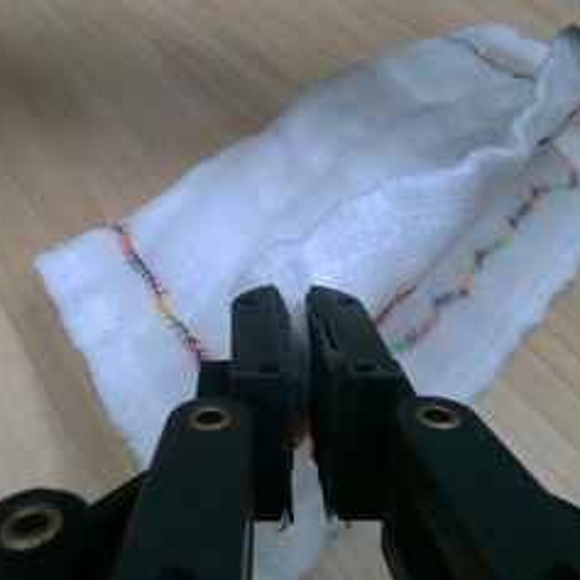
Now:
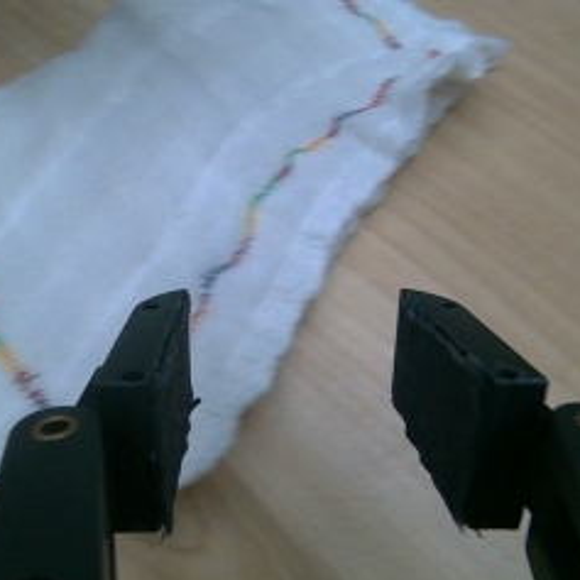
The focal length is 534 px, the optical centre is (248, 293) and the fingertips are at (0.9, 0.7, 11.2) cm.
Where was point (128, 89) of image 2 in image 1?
[327, 165]
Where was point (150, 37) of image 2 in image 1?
[339, 131]
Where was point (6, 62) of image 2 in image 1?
[208, 144]
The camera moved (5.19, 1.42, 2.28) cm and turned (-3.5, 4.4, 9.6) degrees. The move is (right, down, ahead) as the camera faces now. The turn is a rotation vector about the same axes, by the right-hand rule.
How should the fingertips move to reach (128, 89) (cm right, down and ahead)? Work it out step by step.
Same point in image 1: (327, 165)
Lens distortion: small
With the camera's turn undone = (327, 165) rotated by (3.5, -4.4, -9.6) degrees = (261, 123)
Shift in x = 261 − 128 = 133 px
Pixels from centre = 261 − 248 = 13 px
Depth = (focal length × move right − pixels from centre × move ahead) / shift = (534 × 5.19 − 13 × 2.28) / 133 = (2771.46 − 29.64) / 133 = 2741.82 / 133 = 20.6 cm
Right of the camera = (x − centre x) × depth / focal length = (128 − 248) × 20.6 / 534 = -4.6 cm
Down from the camera = (y − centre y) × depth / focal length = (89 − 293) × 20.6 / 534 = -7.9 cm
Offset = (right, down, depth) − fingertips = (-4.6, -7.9, 20.6) − (0.9, 0.7, 11.2) = (-5.5, -8.6, 9.4) cm
Between the fingers? no
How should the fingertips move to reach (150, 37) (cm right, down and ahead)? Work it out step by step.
Same point in image 1: (339, 131)
Lens distortion: small
With the camera's turn undone = (339, 131) rotated by (3.5, -4.4, -9.6) degrees = (268, 87)
Shift in x = 268 − 150 = 118 px
Pixels from centre = 268 − 248 = 20 px
Depth = (focal length × move right − pixels from centre × move ahead) / shift = (534 × 5.19 − 20 × 2.28) / 118 = (2771.46 − 45.6) / 118 = 2725.86 / 118 = 23.1 cm
Right of the camera = (x − centre x) × depth / focal length = (150 − 248) × 23.1 / 534 = -4.2 cm
Down from the camera = (y − centre y) × depth / focal length = (37 − 293) × 23.1 / 534 = -11.1 cm
Offset = (right, down, depth) − fingertips = (-4.2, -11.1, 23.1) − (0.9, 0.7, 11.2) = (-5.1, -11.8, 11.9) cm
Between the fingers? no
